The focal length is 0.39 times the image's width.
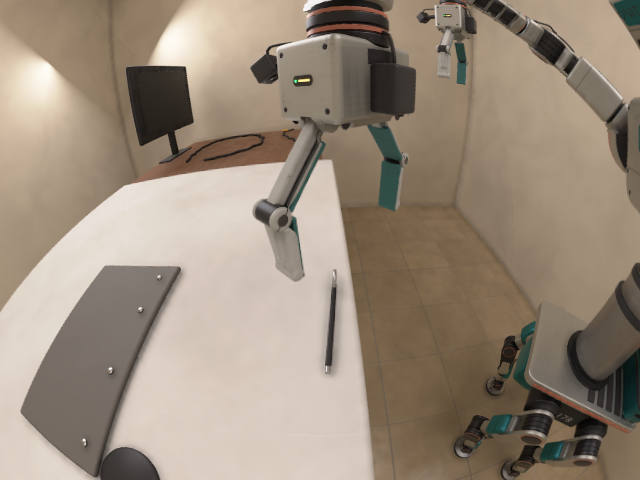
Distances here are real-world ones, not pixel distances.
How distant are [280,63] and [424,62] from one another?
6.446ft

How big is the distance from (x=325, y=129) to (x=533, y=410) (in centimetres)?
73.2

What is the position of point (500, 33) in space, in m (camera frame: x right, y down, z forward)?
(1.238, -1.416, 0.942)

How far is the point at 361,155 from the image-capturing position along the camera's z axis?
190.6cm

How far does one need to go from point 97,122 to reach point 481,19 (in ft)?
10.367

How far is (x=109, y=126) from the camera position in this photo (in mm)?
1446

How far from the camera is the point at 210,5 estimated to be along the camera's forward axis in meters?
1.134

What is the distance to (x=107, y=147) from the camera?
147.2 centimetres

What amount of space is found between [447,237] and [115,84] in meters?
3.185

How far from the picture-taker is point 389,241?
5.704 ft

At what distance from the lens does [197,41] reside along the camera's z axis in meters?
1.304

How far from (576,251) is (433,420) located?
1.070m

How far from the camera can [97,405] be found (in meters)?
0.179

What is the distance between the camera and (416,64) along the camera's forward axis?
145.1cm

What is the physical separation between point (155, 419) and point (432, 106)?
7.285ft

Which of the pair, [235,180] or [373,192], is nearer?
[235,180]

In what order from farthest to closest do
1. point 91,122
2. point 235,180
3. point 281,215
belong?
point 91,122
point 235,180
point 281,215

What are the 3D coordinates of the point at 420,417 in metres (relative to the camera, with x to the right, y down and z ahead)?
(0.402, 0.710, 0.756)

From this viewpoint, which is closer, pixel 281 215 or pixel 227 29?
pixel 281 215

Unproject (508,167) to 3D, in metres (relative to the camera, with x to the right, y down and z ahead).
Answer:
(1.282, -0.493, 1.294)

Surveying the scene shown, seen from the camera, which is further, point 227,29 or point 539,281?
point 227,29

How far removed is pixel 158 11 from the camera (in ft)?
3.516

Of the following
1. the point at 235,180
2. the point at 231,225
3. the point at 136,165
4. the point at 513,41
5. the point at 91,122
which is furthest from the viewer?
the point at 136,165
